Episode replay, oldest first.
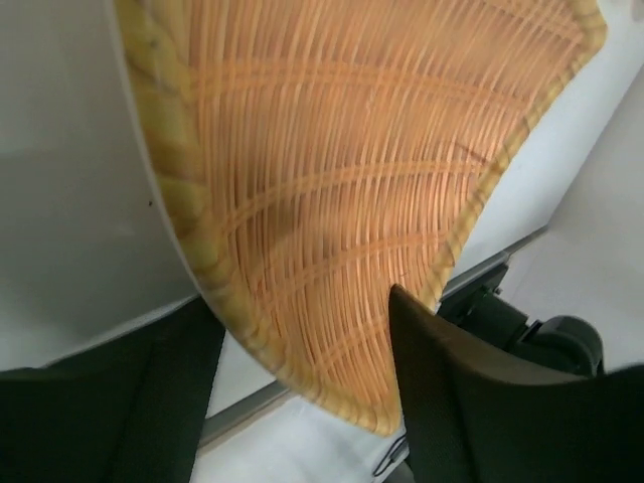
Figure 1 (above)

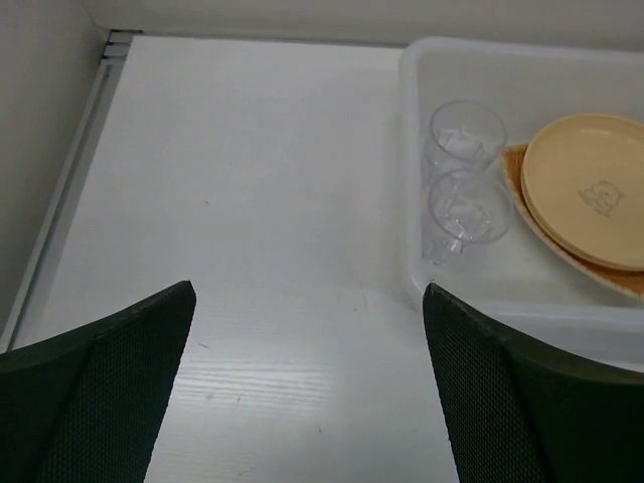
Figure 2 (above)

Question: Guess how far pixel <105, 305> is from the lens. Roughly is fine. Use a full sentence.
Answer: Pixel <105, 305> sits 42cm from the camera.

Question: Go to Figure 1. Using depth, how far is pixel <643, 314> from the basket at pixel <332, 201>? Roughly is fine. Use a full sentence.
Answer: A string stretched from pixel <643, 314> to the basket at pixel <332, 201> would measure 65cm.

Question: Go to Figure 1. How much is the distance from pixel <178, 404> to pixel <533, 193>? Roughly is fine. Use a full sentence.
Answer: Pixel <178, 404> and pixel <533, 193> sit about 46cm from each other.

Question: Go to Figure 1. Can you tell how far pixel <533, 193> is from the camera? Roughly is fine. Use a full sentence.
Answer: Pixel <533, 193> lies at roughly 45cm from the camera.

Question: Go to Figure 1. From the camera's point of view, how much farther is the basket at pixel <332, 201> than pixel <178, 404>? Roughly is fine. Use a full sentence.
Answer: The depth of the basket at pixel <332, 201> exceeds that of pixel <178, 404> by 7cm.

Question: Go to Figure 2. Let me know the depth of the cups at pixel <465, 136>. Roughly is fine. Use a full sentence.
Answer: In camera coordinates, the cups at pixel <465, 136> have a depth of 51cm.

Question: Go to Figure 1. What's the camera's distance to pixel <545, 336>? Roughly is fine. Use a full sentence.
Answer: From the lens, pixel <545, 336> is about 39cm away.

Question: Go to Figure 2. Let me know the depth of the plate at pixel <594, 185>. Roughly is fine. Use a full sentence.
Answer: The plate at pixel <594, 185> appears at a camera distance of 45cm.

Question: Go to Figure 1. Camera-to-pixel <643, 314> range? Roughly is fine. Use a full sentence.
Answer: Relative to the camera, pixel <643, 314> sits at a depth of 59cm.

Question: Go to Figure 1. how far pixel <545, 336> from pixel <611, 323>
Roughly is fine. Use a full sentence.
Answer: Measured in 3D, the distance from pixel <545, 336> to pixel <611, 323> is 34cm.

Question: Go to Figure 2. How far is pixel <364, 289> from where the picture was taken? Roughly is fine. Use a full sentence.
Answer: The picture puts pixel <364, 289> at a depth of 44cm.

